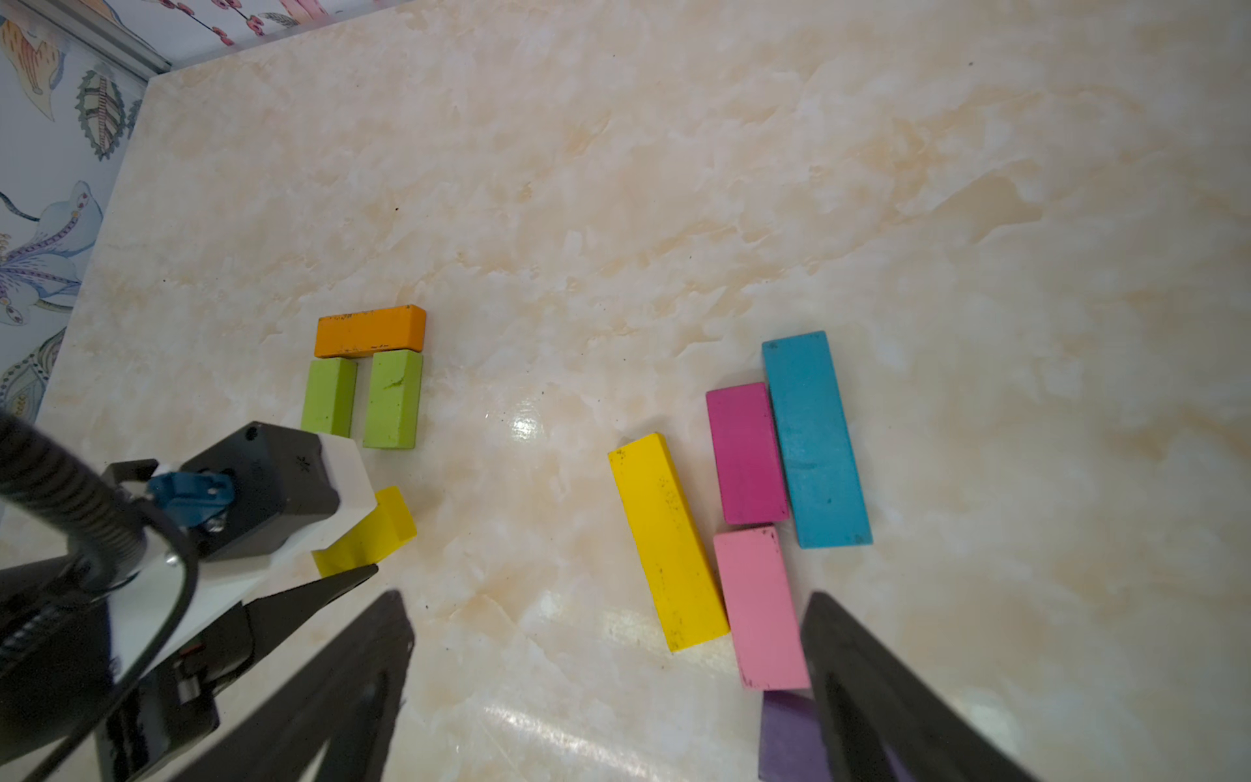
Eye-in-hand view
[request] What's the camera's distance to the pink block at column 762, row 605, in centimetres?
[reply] 19.5 centimetres
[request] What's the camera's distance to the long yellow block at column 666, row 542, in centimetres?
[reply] 21.4 centimetres
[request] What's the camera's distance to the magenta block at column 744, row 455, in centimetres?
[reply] 21.1 centimetres
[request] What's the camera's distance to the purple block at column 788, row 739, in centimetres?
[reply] 18.2 centimetres
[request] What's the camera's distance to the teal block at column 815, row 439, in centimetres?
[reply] 20.2 centimetres
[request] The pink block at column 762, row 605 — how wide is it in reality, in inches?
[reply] 1.1 inches
